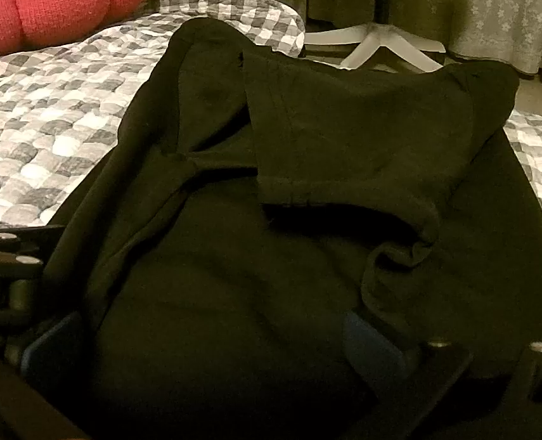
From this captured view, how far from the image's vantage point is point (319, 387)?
0.135 metres

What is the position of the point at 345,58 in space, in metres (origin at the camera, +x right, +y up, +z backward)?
(0.253, 0.522, -1.467)

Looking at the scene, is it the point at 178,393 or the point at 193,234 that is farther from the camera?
the point at 193,234

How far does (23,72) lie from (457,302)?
1.178 ft

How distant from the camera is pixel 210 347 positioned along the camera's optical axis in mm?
143

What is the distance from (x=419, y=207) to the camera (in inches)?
6.43

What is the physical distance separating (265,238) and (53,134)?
5.95 inches

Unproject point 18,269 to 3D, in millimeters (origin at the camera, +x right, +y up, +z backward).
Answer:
(-66, -14, -111)

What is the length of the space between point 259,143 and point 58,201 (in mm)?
100

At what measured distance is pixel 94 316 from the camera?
14.9 cm

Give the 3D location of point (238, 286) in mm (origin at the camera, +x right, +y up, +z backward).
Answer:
(-12, -24, -167)

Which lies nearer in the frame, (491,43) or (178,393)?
(178,393)

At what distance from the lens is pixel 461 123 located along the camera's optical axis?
0.828 ft

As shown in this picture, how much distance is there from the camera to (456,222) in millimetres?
192

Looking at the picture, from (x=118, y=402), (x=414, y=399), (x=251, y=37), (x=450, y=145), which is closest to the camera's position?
(x=414, y=399)

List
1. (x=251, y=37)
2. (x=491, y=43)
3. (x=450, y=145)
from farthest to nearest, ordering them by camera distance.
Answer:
(x=491, y=43) → (x=251, y=37) → (x=450, y=145)

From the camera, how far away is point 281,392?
0.436 ft

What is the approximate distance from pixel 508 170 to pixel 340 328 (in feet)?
0.433

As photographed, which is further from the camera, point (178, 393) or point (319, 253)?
point (319, 253)

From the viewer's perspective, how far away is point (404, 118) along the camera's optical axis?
25.8 centimetres

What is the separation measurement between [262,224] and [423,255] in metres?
0.066

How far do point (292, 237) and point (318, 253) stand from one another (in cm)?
1.3

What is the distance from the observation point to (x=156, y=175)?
0.206 metres
